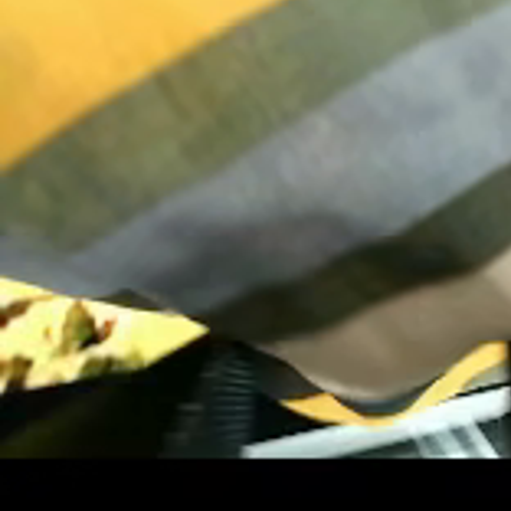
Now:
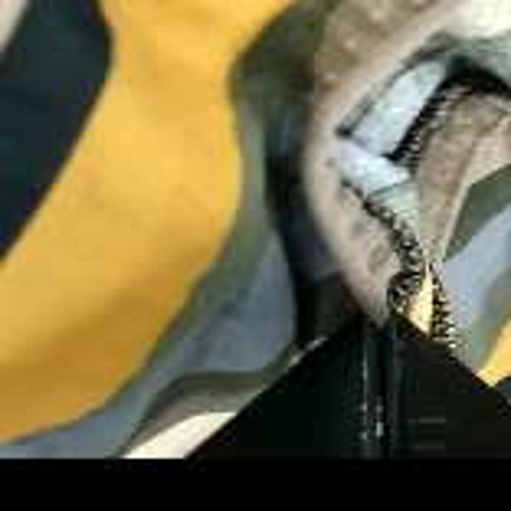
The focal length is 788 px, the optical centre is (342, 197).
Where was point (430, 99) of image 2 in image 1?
out of view
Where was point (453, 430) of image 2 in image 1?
on the gripper
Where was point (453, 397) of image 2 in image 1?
on the gripper
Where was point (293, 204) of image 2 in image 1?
out of view
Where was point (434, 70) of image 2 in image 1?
out of view
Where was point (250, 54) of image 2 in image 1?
out of view
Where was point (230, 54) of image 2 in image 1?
out of view
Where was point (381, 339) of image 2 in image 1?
on the gripper
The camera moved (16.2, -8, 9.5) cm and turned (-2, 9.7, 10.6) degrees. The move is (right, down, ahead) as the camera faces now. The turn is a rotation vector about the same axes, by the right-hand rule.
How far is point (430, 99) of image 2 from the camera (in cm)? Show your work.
Same point in image 1: out of view, so can't triangulate
Depth by eye: about 20.6 cm
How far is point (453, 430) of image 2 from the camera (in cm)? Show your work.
Same point in image 1: it moves with the camera, so can't triangulate
Depth by eye: about 10.5 cm
